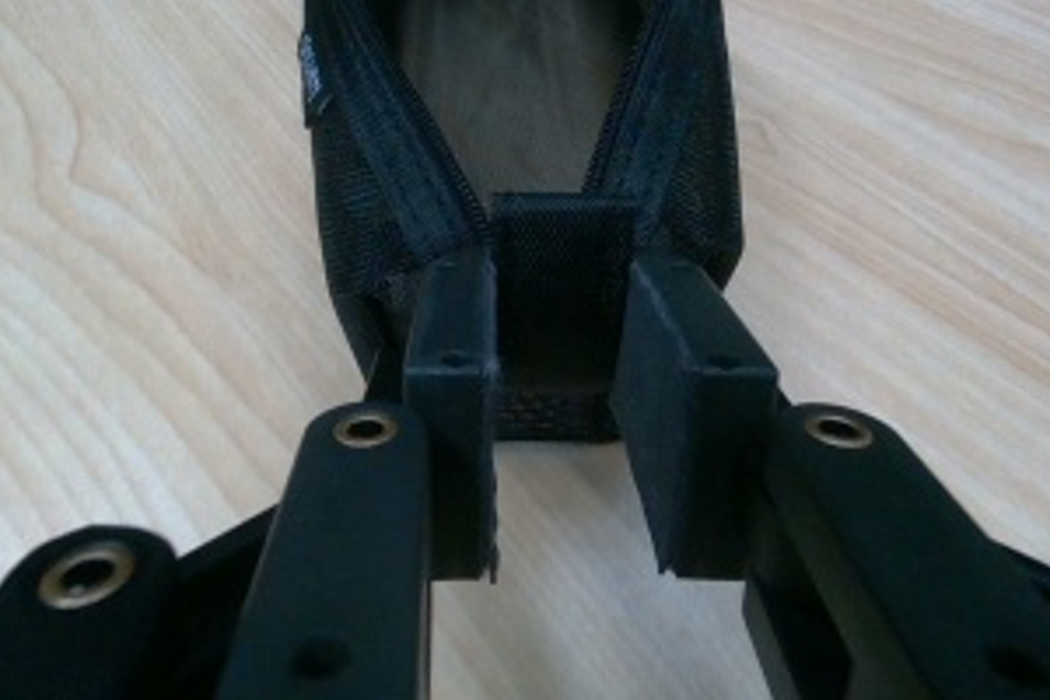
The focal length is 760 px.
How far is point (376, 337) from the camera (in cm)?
11.2
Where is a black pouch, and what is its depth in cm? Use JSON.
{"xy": [512, 50], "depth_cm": 24.0}
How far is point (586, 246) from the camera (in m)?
0.095
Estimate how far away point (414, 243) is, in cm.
10.2
